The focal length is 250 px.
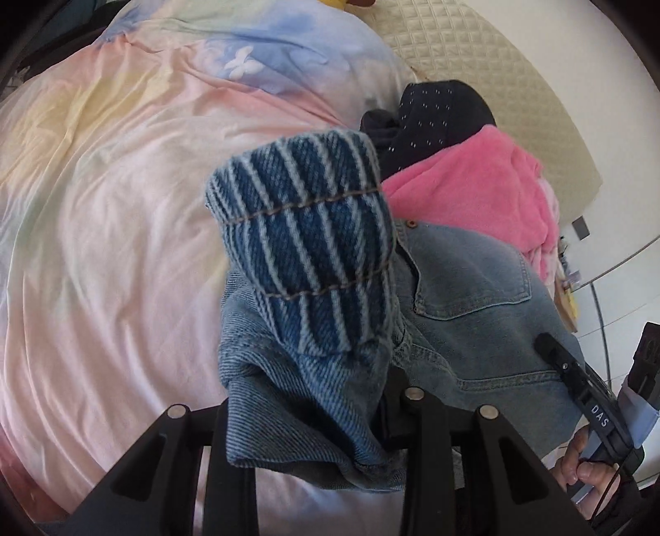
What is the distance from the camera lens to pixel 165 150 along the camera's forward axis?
0.21 m

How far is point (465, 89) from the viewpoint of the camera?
28.5 centimetres

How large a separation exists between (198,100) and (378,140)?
250 millimetres

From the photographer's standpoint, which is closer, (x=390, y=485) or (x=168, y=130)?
(x=390, y=485)

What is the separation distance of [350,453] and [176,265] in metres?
0.19

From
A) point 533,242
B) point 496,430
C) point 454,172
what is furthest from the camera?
point 533,242

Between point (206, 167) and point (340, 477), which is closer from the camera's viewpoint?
point (340, 477)

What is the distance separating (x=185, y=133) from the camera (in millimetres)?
225

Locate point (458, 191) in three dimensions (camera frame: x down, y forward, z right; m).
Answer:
(-0.109, 0.264, 0.156)

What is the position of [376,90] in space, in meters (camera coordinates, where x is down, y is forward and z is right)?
(-0.315, 0.323, 0.078)

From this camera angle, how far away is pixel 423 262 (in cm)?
20.3

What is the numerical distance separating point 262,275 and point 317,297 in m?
0.01

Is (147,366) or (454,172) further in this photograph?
(454,172)

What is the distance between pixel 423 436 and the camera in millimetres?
61

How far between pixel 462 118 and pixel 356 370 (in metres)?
0.39

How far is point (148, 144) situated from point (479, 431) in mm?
359

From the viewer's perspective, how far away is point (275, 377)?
7.3 cm

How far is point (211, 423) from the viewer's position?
70 millimetres

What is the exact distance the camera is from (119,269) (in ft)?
0.53

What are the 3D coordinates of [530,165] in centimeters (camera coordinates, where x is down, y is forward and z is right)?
(-22.6, 33.6, 39.1)

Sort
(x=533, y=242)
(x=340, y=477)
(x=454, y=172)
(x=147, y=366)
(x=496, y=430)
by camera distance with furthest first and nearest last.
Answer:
(x=533, y=242), (x=454, y=172), (x=147, y=366), (x=340, y=477), (x=496, y=430)

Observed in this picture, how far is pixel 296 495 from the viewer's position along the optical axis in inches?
5.63

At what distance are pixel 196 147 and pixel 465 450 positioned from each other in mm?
331
